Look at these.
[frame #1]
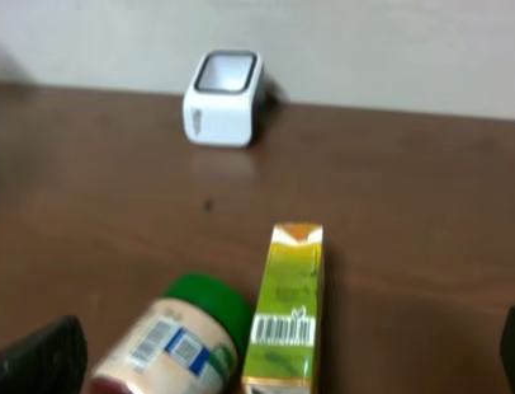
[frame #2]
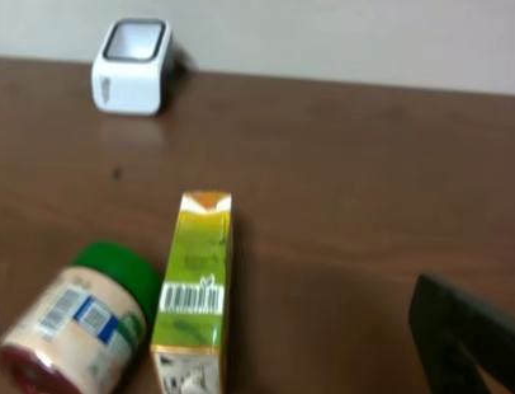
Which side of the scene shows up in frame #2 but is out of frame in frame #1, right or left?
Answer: Right
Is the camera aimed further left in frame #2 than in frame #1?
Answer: No
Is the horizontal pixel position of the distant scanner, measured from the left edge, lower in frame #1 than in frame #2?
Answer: No
